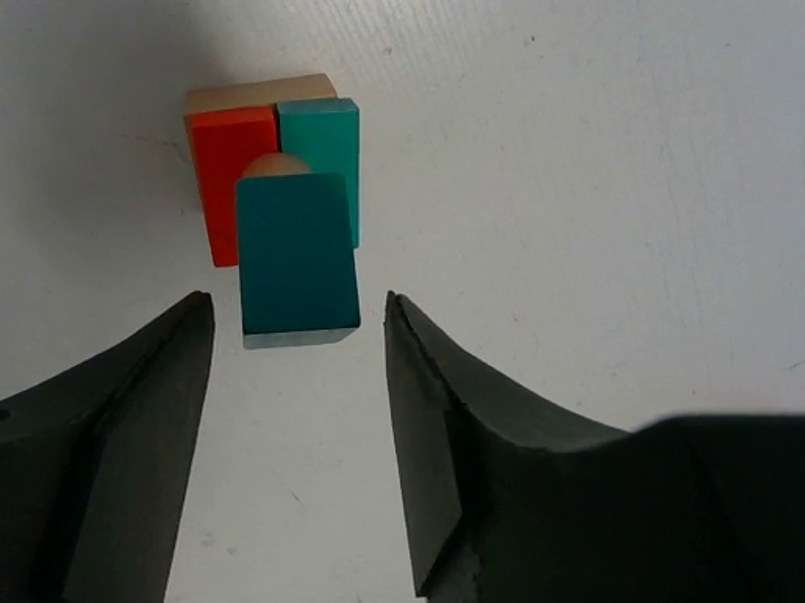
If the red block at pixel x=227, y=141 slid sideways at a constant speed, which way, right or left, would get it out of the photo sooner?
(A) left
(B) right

(A) left

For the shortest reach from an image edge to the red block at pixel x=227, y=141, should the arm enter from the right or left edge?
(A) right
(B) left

(B) left

